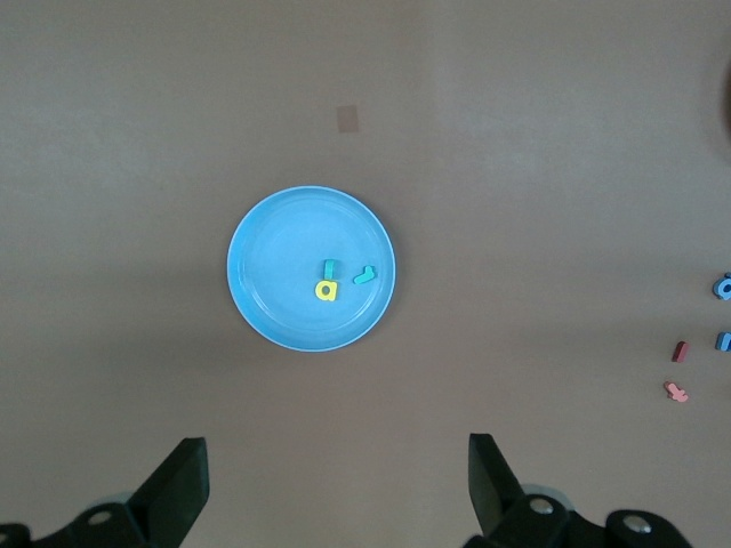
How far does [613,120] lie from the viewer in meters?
0.52

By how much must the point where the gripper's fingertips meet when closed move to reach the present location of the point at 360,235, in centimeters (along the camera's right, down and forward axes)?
(0.0, -11.4, 36.8)

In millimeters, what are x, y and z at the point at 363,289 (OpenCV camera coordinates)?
(-6, 13, 545)

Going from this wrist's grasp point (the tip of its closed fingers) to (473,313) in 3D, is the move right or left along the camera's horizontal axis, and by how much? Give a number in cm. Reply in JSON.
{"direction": "right", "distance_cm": 14.2}

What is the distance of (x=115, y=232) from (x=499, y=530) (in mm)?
559

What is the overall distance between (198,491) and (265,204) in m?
0.40

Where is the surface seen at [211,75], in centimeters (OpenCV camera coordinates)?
(-17.9, -23.1, 50.0)

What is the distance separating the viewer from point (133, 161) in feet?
1.69

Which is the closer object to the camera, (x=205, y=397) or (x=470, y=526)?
(x=205, y=397)

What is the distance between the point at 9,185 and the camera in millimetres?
517

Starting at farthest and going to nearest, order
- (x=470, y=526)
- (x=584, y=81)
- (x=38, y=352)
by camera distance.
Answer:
(x=470, y=526) → (x=38, y=352) → (x=584, y=81)

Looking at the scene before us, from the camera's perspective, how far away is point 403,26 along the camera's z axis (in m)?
0.49

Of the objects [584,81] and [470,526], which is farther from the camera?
[470,526]

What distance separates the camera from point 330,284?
1.757 feet

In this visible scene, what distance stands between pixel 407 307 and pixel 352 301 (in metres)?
0.07

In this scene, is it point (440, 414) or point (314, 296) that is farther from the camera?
point (440, 414)

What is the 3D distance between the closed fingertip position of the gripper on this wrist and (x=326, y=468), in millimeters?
475

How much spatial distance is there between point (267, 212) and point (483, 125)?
0.27 metres

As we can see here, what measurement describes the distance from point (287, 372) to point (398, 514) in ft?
0.84

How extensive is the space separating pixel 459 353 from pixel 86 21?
1.904ft

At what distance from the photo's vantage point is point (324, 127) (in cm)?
51.3

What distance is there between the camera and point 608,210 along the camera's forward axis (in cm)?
54.0

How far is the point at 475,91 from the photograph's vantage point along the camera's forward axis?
1.672 ft

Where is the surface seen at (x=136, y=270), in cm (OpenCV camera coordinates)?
(-28.5, -1.1, 53.9)

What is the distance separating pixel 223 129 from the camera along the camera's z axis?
511 millimetres

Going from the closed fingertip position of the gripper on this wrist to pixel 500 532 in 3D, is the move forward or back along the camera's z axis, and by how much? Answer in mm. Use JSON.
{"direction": "back", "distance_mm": 69}

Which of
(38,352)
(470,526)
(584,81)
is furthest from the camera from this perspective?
(470,526)
